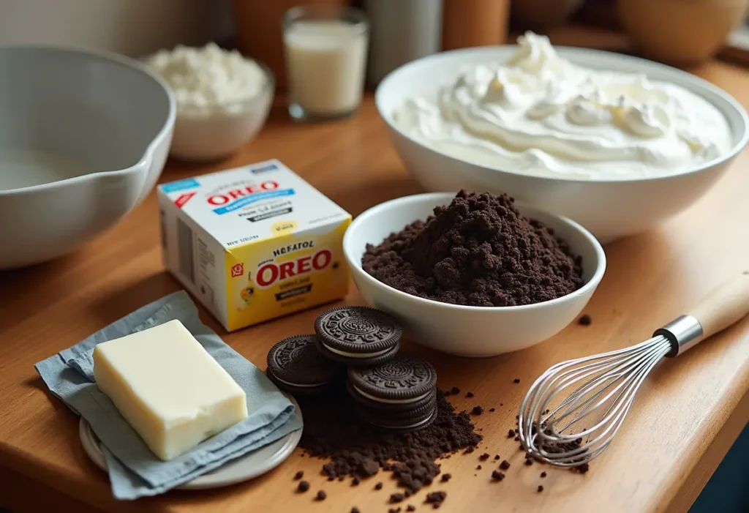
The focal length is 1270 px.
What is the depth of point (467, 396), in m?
0.68
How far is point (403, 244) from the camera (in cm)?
72.1
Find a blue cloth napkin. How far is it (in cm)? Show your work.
Location: (127, 442)
Edges: (44, 381), (298, 428)
Apparent span = sqrt((298 - 44)^2 + (428 - 381)^2) = 258 px
True span: about 13.0 cm
Distance = focal length * true span / apparent span = 1270 * 13.0 / 258 = 64.0 cm
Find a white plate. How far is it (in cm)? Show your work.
Location: (220, 473)
Edges: (85, 452), (283, 459)
Apparent span = sqrt((283 - 85)^2 + (459 - 452)^2) = 198 px
True span: about 9.7 cm
Distance = focal length * true span / apparent span = 1270 * 9.7 / 198 = 62.2 cm
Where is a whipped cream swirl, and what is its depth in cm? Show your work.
Location: (567, 120)
Edges: (403, 105), (729, 132)
Apparent span = sqrt((729 - 403)^2 + (132 - 105)^2) = 327 px
True span: about 20.2 cm
Distance = focal length * true span / apparent span = 1270 * 20.2 / 327 = 78.5 cm
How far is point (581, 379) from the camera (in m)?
0.69
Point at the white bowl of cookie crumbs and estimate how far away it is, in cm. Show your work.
Location: (473, 269)
Edges: (345, 254), (597, 285)
Apparent span = sqrt((597 - 345)^2 + (285 - 254)^2) = 254 px
True span: about 13.6 cm
Distance = focal length * true span / apparent span = 1270 * 13.6 / 254 = 68.0 cm
